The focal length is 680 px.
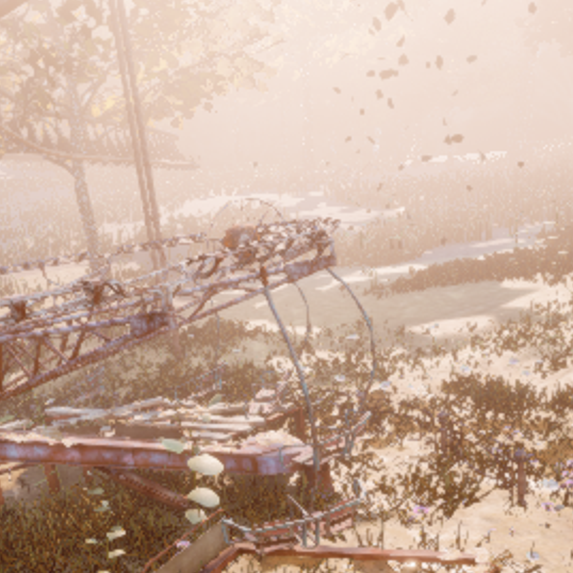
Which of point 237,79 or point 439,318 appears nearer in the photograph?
point 439,318

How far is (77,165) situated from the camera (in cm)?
3009

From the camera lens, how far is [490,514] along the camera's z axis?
9.15 m

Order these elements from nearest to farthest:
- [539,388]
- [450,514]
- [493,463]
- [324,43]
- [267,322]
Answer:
[450,514] < [493,463] < [539,388] < [267,322] < [324,43]

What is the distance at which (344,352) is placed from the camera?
58.9ft

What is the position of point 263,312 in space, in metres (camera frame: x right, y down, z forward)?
(-0.97, 1.05, 25.19)

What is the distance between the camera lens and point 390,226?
142 feet

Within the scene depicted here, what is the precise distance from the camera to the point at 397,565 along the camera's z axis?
7746 millimetres

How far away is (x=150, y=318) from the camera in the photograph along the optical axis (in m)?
4.66

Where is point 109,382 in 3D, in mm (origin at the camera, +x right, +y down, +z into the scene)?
(-4875, 2630, 18163)

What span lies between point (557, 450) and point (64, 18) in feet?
65.6

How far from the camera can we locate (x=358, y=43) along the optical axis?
66907mm

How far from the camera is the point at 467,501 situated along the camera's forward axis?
30.4 feet

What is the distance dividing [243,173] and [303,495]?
58639 millimetres

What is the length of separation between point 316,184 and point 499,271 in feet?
115

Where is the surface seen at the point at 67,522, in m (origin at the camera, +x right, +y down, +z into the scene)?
(-3.25, 3.50, 9.34)

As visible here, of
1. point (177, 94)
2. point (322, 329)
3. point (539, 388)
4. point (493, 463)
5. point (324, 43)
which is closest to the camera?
point (493, 463)

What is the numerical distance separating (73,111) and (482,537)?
26.7m

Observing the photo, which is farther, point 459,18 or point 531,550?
point 459,18

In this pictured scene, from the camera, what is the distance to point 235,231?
8906mm

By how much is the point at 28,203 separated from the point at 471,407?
5661 centimetres

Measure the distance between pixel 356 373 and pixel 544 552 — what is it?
7896mm

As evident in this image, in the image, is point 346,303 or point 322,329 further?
point 346,303
